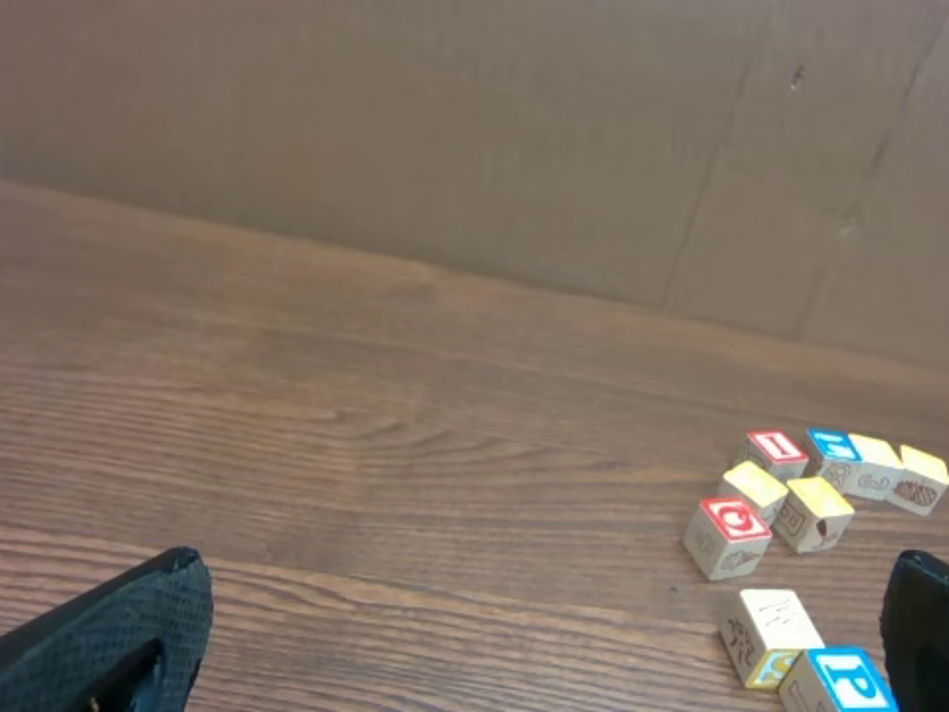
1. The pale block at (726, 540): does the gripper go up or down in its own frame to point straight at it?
Down
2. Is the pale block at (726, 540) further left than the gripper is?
Nope
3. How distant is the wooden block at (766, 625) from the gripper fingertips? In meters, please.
0.226 m
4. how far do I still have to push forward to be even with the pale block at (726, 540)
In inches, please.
7.1 in
